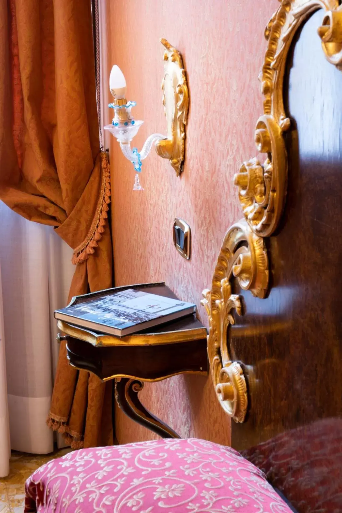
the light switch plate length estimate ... 0.11 m.
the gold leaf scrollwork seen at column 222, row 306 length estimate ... 0.38 m.
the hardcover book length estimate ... 0.36 m.
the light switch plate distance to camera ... 2.03 m.
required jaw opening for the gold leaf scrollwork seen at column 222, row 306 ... 0.12 m.
